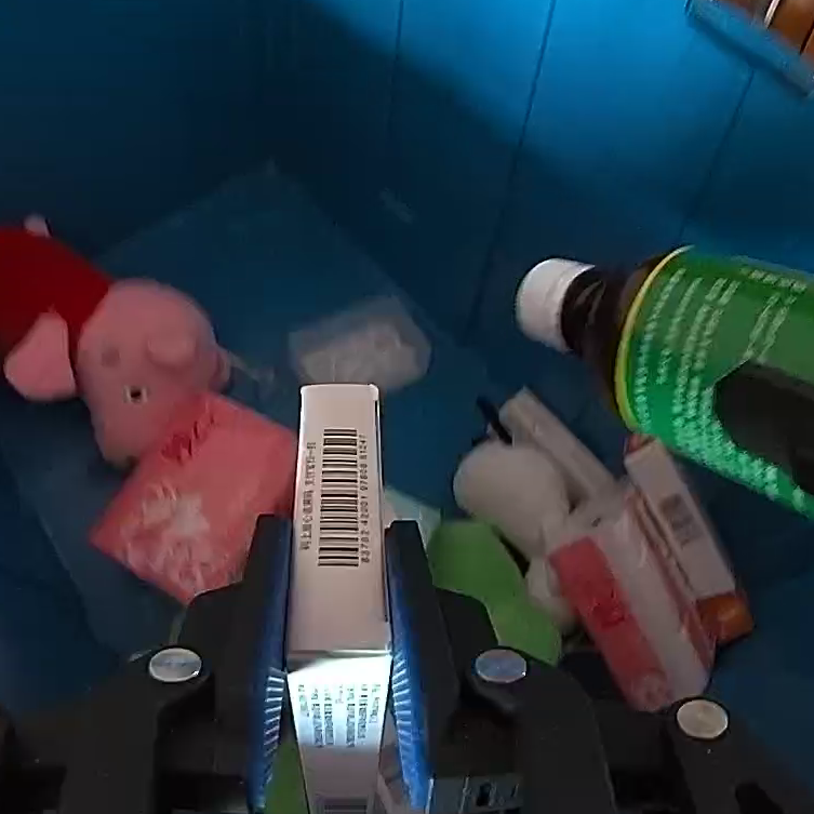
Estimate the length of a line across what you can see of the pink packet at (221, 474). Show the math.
Physical span ≈ 10.8 cm
Edge pixels: (148, 581), (262, 416)
Span in the image = sqrt((262 - 148)^2 + (581 - 416)^2) = 201 px
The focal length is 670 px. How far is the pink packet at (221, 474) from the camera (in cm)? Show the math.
Distance from the camera = focal length * physical span / span in the image = 670 * 10.8 / 201 = 36.0 cm
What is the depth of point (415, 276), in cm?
44.8
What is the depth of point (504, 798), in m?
0.064
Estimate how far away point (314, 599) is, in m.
0.104
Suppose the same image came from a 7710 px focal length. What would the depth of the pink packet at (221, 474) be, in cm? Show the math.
Distance from the camera = focal length * physical span / span in the image = 7710 * 10.8 / 201 = 414.3 cm
